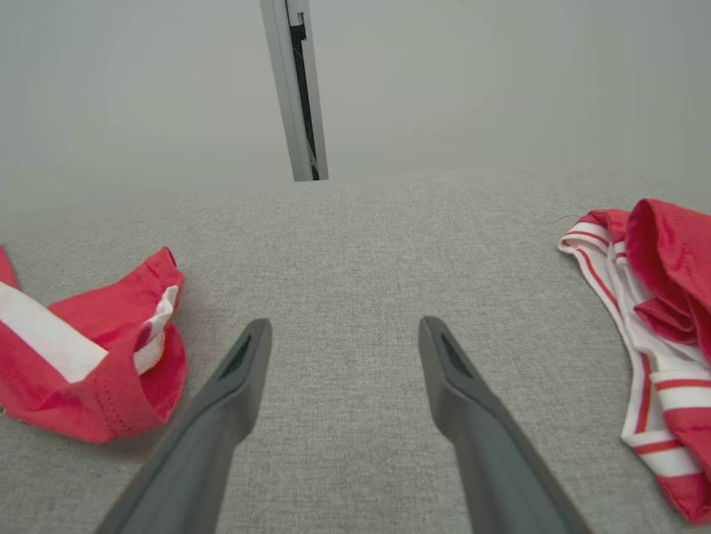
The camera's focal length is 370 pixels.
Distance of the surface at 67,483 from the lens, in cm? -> 13.7 cm.
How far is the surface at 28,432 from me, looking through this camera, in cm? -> 15.4 cm.
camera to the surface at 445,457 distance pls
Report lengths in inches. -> 5.5 in.
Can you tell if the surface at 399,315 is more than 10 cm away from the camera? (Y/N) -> Y.
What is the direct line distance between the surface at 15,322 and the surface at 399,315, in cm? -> 20.4 cm.
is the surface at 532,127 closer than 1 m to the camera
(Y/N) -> Y.
